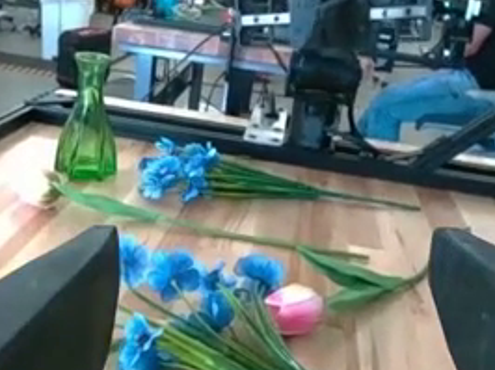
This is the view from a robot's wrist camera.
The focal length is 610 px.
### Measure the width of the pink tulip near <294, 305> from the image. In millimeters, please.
about 36 mm

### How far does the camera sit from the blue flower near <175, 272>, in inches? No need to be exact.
about 16 in

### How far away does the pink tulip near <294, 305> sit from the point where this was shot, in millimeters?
about 401 mm

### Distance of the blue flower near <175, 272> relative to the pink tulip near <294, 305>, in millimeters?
about 83 mm

